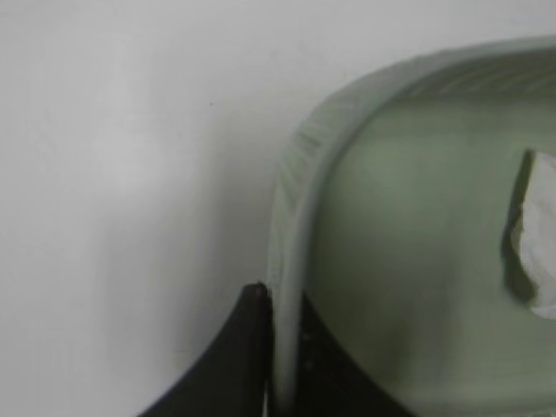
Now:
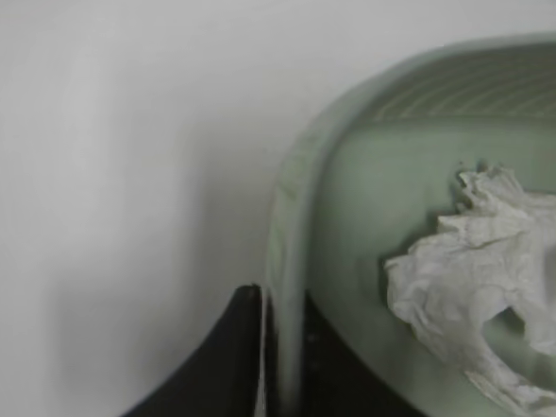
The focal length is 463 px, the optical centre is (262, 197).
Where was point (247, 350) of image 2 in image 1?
on the gripper
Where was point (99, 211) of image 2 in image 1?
[127, 121]
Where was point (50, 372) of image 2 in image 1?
[95, 247]
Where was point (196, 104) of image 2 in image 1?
[198, 35]
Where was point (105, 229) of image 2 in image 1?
[132, 135]
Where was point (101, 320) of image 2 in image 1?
[132, 207]
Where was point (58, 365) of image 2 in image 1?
[100, 242]
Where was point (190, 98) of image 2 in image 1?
[193, 30]
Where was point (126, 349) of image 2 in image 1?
[152, 230]
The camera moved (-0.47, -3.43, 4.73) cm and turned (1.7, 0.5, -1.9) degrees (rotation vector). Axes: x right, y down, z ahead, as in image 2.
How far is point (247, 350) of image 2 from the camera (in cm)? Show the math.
In image 1: it moves with the camera, so can't triangulate
Depth ≈ 8.7 cm
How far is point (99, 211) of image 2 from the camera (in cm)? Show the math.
In image 1: (127, 121)
Lens distortion: small
Without the rotation = (127, 121) rotated by (-1.7, -0.5, 1.9) degrees = (126, 130)
Parallax in y = 130 - 211 = -81 px
Pixels from centre = 130 - 197 = -67 px
Depth = (focal length * move down - pixels from centre * move ahead) / parallax = (463 * (-3.43) - (-67) * 4.73) / (-81) = (-1588.09 - (-316.91)) / (-81) = -1271.18 / (-81) = 15.7 cm
